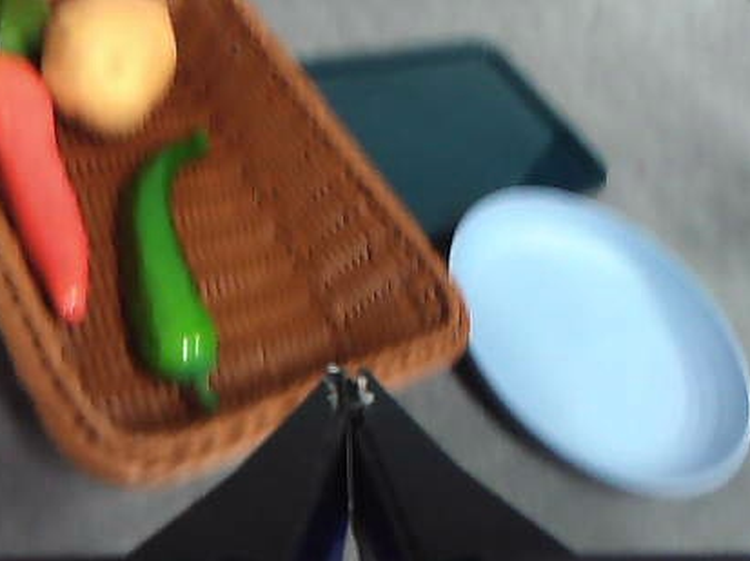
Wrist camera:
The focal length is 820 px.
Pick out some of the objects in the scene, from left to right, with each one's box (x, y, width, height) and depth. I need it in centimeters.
- green chili pepper: [123, 129, 95, 281]; 33.6 cm
- dark green tray: [305, 42, 302, 201]; 56.9 cm

